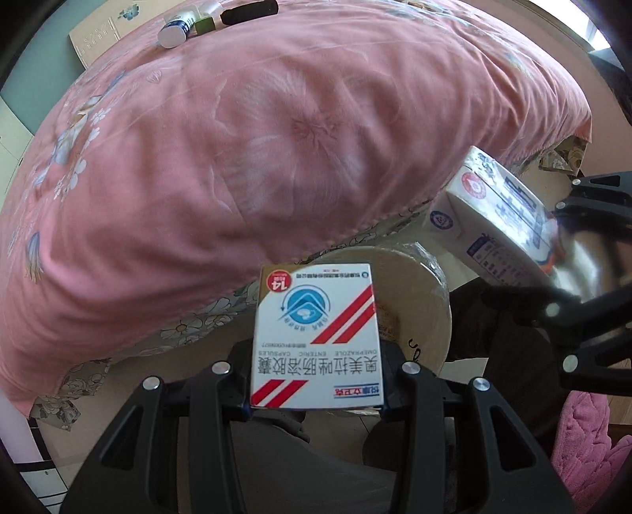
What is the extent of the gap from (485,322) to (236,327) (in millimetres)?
575

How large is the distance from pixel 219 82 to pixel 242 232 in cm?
11.4

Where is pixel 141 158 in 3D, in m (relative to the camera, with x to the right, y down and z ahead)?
(-0.121, -0.071, 0.121)

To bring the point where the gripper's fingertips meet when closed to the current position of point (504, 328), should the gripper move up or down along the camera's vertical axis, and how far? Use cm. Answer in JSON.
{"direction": "down", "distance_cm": 4.9}

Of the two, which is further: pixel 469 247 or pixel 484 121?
pixel 484 121

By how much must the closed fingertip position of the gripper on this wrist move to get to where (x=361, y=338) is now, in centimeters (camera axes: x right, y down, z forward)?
(1.5, -0.9, -5.2)

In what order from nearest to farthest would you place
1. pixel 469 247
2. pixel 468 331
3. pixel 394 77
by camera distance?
pixel 469 247
pixel 394 77
pixel 468 331

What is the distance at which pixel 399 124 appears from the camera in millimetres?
158

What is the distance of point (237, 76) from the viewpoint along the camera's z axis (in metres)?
0.124

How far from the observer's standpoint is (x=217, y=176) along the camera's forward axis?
0.139 meters

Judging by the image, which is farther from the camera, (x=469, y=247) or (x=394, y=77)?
(x=394, y=77)

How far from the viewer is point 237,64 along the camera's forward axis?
126mm

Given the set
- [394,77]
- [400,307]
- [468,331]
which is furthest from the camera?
[400,307]

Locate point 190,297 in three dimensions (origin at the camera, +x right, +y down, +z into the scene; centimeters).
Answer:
(-11.6, 3.1, 19.7)

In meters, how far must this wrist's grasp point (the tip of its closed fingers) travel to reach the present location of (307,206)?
0.093

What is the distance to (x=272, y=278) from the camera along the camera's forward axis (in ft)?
0.299

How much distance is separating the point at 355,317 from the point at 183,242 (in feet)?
0.433

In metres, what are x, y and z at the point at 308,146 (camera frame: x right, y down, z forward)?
(-0.007, -0.078, 0.149)

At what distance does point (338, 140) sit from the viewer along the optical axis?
0.153m

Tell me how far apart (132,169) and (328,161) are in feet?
0.464

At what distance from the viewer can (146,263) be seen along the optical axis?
0.144m

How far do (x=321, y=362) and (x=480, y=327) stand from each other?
0.322 meters

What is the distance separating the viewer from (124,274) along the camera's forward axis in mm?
139

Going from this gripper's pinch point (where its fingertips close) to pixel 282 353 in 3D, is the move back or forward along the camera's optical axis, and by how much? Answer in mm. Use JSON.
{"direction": "back", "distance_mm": 55}

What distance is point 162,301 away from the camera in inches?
6.95

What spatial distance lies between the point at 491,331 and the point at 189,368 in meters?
0.718

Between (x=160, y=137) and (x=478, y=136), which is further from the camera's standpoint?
(x=478, y=136)
